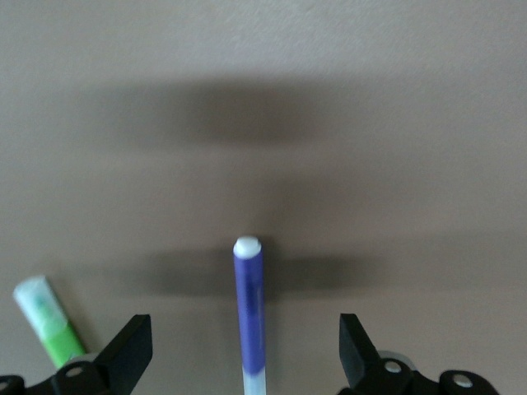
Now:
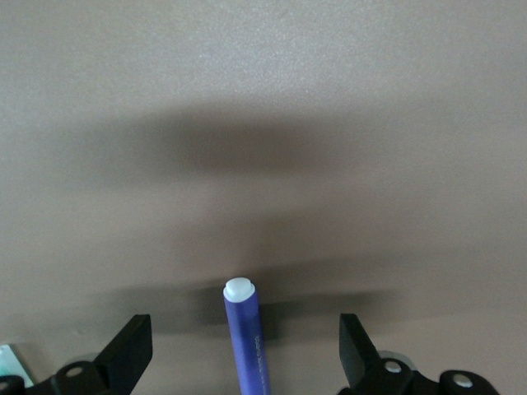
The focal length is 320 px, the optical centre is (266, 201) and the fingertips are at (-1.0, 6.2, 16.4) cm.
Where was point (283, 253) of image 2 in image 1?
[288, 217]
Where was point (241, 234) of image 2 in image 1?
[253, 198]
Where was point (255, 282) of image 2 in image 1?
[262, 240]
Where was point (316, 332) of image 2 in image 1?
[311, 291]
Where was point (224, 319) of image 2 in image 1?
[231, 273]
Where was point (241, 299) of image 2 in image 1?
[249, 256]
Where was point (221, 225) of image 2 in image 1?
[235, 188]
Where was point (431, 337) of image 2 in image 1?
[413, 306]
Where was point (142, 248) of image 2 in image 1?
[165, 206]
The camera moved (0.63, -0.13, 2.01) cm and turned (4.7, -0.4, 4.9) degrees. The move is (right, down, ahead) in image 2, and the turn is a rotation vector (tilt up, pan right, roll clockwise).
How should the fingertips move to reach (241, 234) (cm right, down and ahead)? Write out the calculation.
Same point in image 1: (253, 198)
Lens distortion: small
Corrected for the turn = (253, 198) rotated by (-4.7, 0.4, -4.9) degrees = (256, 225)
Disparity in x = 256 − 241 = 15 px
Pixels from centre = 256 − 266 = -10 px
Depth = (focal length × move right − pixels from centre × move ahead) / disparity = (320 × 0.63 − (-10) × 2.01) / 15 = (201.6 − (-20.1)) / 15 = 221.7 / 15 = 14.8 cm
Right of the camera = (x − centre x) × depth / focal length = (241 − 266) × 14.8 / 320 = -1.2 cm
Down from the camera = (y − centre y) × depth / focal length = (234 − 201) × 14.8 / 320 = 1.5 cm
From the fingertips = (right, down, depth) − fingertips = (-1.2, 1.5, 14.8) − (-1.0, 6.2, 16.4) = (-0.2, -4.7, -1.6) cm
Would the fingertips close on that exact spot? no
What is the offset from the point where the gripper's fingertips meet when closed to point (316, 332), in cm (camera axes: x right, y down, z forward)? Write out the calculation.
Same point in image 1: (311, 291)
Lens distortion: small
Corrected for the turn = (311, 291) rotated by (-4.7, 0.4, -4.9) degrees = (323, 316)
Disparity in y = 316 − 332 = -16 px
Pixels from centre = 316 − 201 = 115 px
Depth = (focal length × move down − pixels from centre × move ahead) / disparity = (320 × (-0.13) − 115 × 2.01) / (-16) = (-41.6 − 231.15) / (-16) = -272.75 / (-16) = 17.0 cm
Right of the camera = (x − centre x) × depth / focal length = (316 − 266) × 17.0 / 320 = 2.7 cm
Down from the camera = (y − centre y) × depth / focal length = (332 − 201) × 17.0 / 320 = 7.0 cm
From the fingertips = (right, down, depth) − fingertips = (2.7, 7.0, 17.0) − (-1.0, 6.2, 16.4) = (3.7, 0.8, 0.6) cm
Would the fingertips close on that exact spot? maybe
